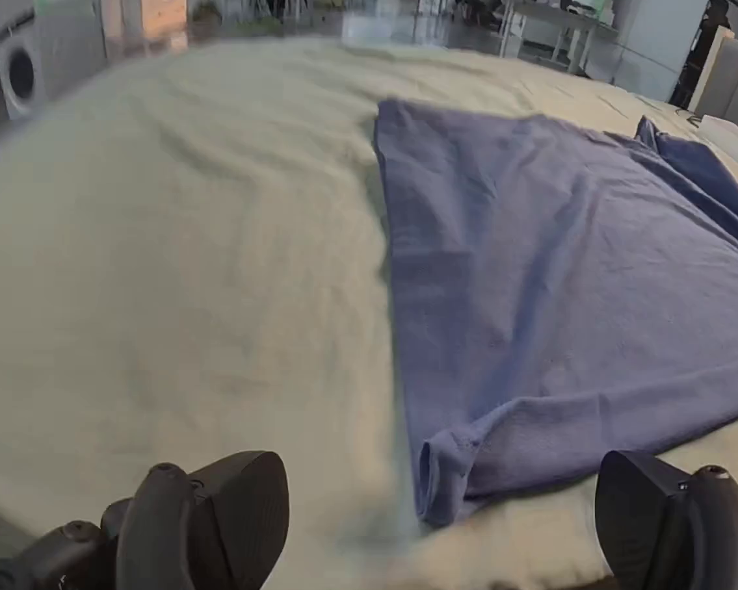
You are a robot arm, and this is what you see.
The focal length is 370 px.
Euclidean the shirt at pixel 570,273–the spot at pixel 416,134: 9in
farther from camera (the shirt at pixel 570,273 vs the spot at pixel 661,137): the spot at pixel 661,137
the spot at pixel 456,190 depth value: 12in
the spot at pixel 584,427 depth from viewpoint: 6in
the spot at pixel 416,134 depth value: 15in
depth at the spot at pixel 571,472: 5in
